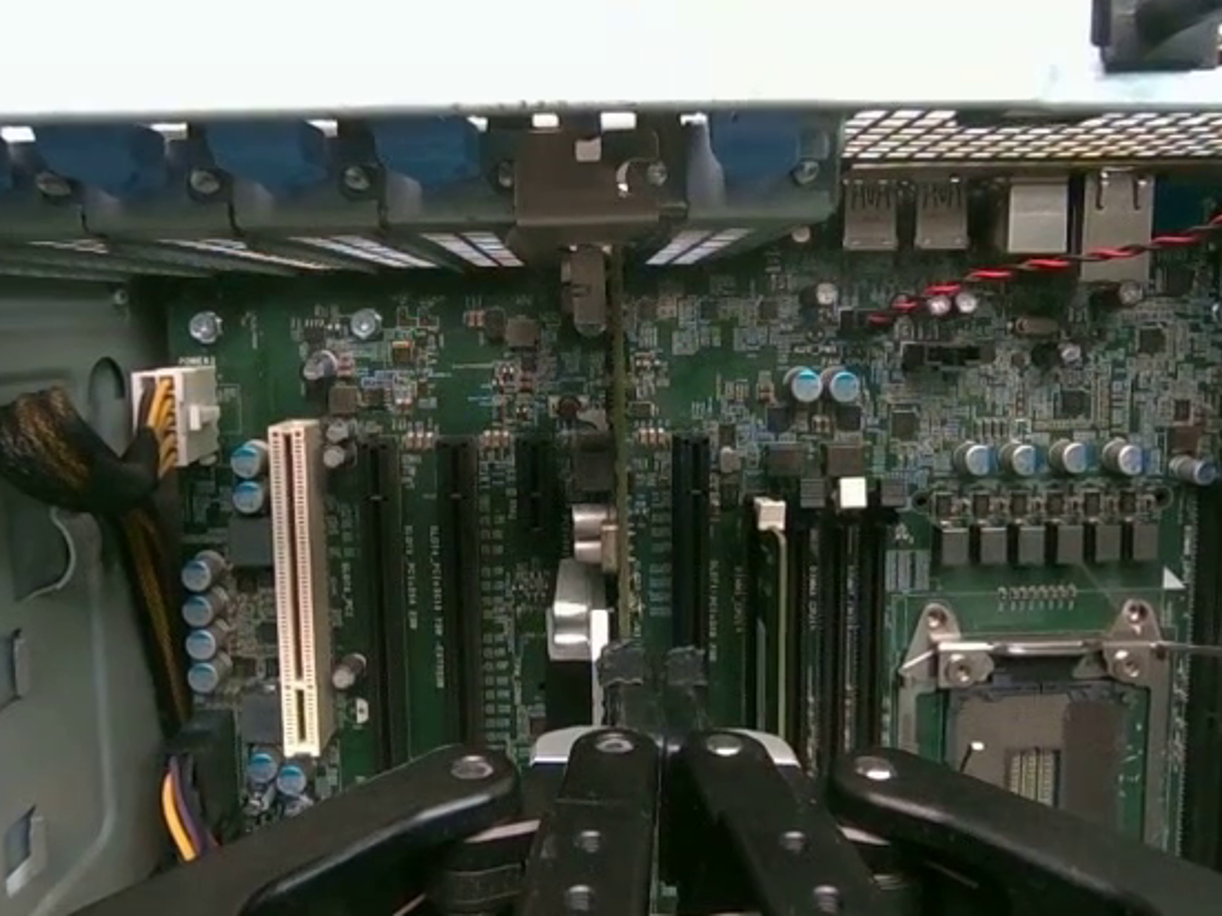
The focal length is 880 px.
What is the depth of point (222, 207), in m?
0.119
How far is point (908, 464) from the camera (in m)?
0.234
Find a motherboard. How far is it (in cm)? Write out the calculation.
Location: (810, 460)
Endpoints: (185, 498), (1196, 517)
Apparent size = √((1196 - 185)² + (517 - 498)²) = 1011 px
Physical size ≈ 27.4 cm
Distance = focal length · physical size / apparent size = 880 · 27.4 / 1011 = 23.8 cm
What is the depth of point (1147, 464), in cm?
23.4
